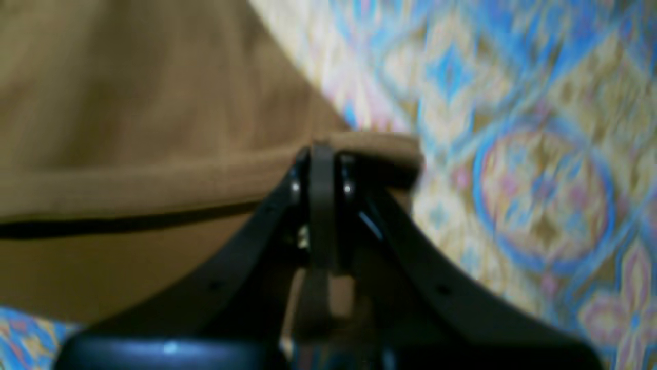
The point at (x=585, y=316) sits 15 cm from the camera.
The estimated depth of the point at (x=564, y=55) from the camera is 19 cm.
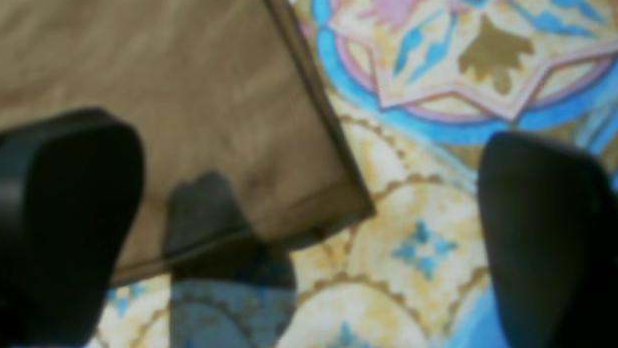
The point at (x=315, y=27) sits 14 cm from the camera.
The estimated depth of the point at (x=244, y=335) from the camera is 12 cm.
